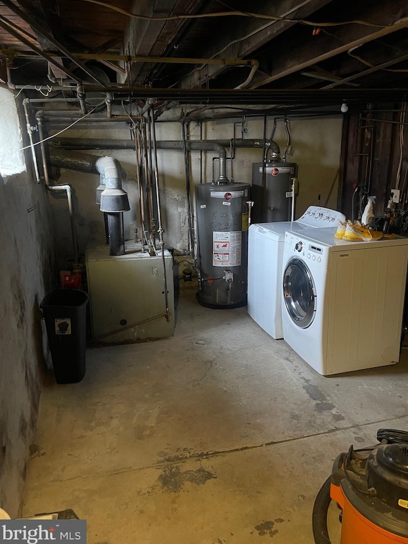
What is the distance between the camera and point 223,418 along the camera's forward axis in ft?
8.11

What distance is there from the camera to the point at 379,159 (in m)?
3.94

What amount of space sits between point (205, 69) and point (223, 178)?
1376 mm

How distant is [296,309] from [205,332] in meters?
0.94

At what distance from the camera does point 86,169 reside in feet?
12.8

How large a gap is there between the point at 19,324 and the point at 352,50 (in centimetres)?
269

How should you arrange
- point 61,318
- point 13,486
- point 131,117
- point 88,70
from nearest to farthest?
point 13,486 < point 88,70 < point 61,318 < point 131,117

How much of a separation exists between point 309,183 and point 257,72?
6.85 ft

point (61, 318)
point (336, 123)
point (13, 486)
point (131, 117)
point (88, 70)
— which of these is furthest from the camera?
point (336, 123)

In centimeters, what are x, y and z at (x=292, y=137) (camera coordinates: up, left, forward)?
(154, -102, 448)

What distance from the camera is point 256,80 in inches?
113

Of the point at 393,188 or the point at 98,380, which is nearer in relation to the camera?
the point at 98,380

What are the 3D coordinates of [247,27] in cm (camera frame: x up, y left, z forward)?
(120, -21, 192)

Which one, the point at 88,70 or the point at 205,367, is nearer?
the point at 88,70

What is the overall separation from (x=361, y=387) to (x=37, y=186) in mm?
3093

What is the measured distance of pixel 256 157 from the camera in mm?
4495

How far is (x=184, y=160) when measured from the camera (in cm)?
434

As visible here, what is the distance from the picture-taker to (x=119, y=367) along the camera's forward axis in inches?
123

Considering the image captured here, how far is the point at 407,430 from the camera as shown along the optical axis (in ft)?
7.66

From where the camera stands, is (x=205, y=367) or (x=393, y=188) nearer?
(x=205, y=367)

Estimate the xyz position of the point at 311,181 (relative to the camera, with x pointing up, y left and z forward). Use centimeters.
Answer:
(108, -128, 465)

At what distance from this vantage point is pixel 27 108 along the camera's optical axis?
10.8 ft

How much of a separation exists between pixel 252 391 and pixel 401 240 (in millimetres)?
1500
